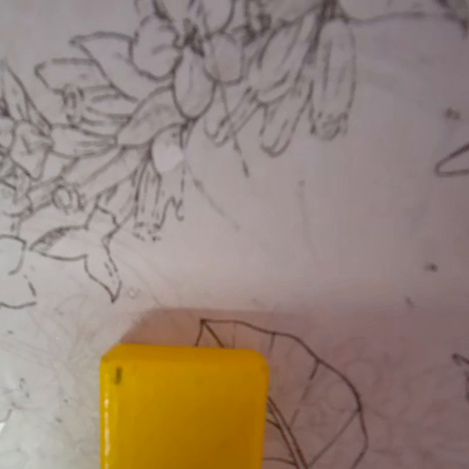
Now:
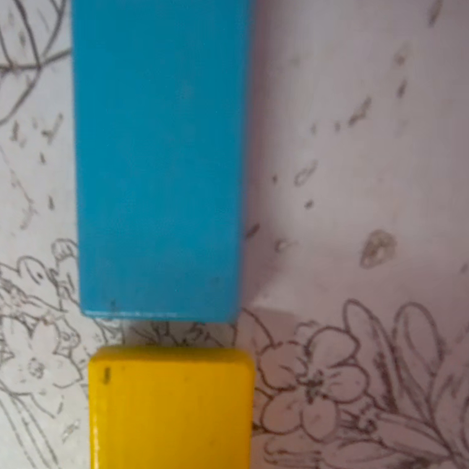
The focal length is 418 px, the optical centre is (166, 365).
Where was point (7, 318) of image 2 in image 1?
moved
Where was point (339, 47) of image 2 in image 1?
out of view
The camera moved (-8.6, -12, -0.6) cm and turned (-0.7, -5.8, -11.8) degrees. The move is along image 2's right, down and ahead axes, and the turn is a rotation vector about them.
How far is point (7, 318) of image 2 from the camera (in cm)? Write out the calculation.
Same point in image 1: it moved, so can't triangulate
Depth ≈ 9.8 cm
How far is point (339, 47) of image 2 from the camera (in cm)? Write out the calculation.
Same point in image 1: out of view, so can't triangulate
Depth ≈ 7.3 cm
